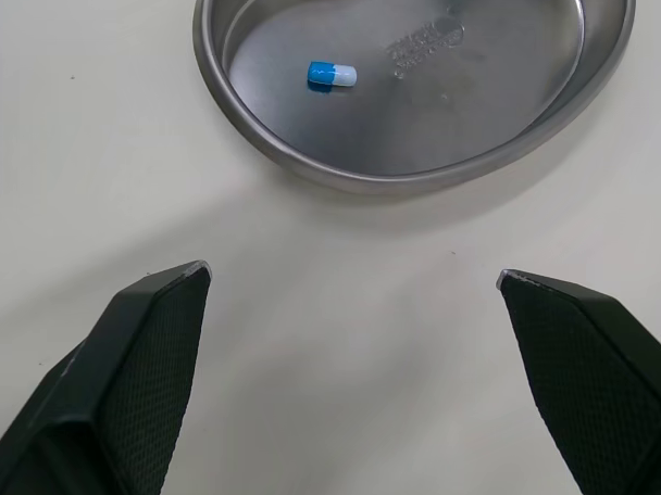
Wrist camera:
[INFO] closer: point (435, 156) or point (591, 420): Point (591, 420)
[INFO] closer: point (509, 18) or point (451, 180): Point (451, 180)
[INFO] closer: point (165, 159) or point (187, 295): Point (187, 295)
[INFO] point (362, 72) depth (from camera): 0.171 m
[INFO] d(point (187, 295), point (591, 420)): 0.076 m
